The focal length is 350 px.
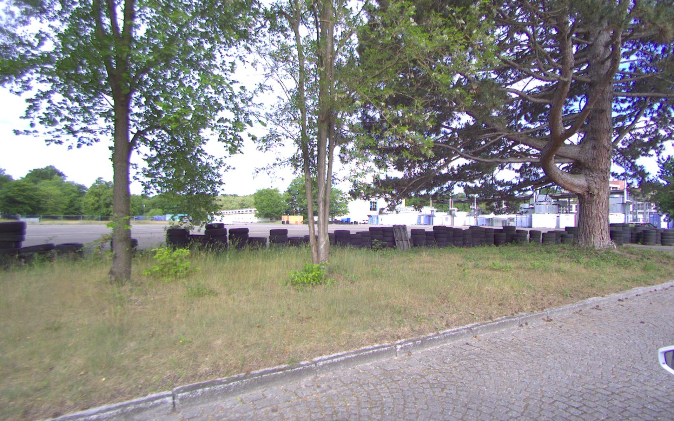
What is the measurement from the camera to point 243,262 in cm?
828

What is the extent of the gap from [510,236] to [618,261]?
8.88 m

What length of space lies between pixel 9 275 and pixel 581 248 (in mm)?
16280

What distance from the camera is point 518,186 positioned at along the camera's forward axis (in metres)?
17.1

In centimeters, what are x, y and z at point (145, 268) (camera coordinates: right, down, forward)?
(-418, 116, 746)

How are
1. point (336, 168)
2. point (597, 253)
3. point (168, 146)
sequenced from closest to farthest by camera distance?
point (336, 168), point (168, 146), point (597, 253)

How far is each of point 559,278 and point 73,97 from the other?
9.68 metres

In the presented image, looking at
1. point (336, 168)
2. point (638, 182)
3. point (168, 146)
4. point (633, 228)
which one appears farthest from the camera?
point (633, 228)

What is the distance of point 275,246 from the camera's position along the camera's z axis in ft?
36.1

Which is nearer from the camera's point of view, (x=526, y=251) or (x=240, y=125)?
(x=240, y=125)

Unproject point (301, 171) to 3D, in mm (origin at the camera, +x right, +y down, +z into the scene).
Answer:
(-804, -848, 7259)

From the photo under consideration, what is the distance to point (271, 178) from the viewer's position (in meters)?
8.41

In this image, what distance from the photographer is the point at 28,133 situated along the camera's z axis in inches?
223

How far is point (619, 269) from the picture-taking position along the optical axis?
8.82 m

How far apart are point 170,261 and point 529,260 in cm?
902

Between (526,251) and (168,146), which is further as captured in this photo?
(526,251)

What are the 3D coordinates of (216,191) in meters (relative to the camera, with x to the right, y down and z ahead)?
(-3.79, -0.64, 10.65)

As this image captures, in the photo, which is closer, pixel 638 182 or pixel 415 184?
pixel 415 184

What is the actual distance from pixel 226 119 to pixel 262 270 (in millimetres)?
3674

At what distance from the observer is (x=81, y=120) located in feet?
20.3

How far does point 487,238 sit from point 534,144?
6321 mm

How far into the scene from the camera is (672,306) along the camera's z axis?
607 cm

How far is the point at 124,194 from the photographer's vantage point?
602 centimetres
